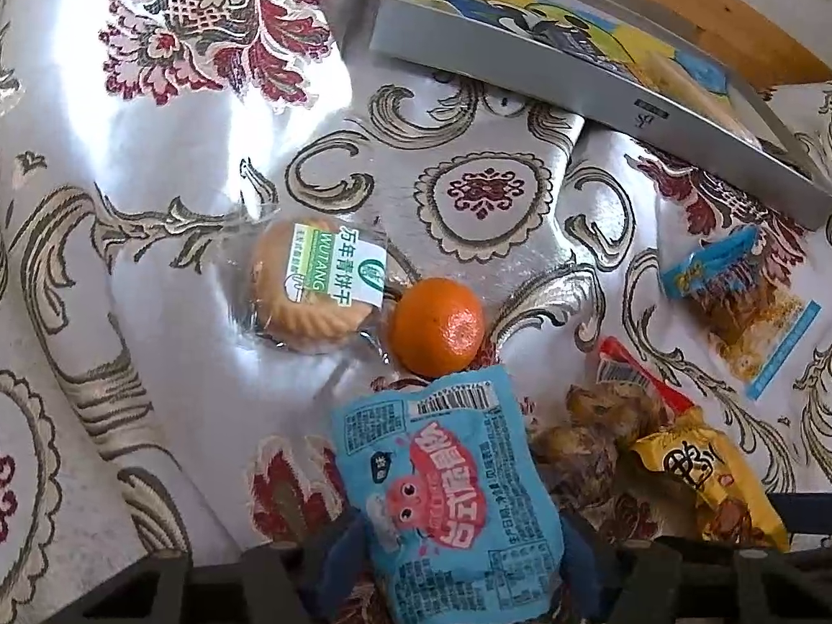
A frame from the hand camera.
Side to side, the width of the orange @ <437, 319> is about 3.5 cm.
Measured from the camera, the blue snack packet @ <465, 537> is 13.5 cm away.
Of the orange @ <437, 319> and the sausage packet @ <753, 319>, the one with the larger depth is the sausage packet.
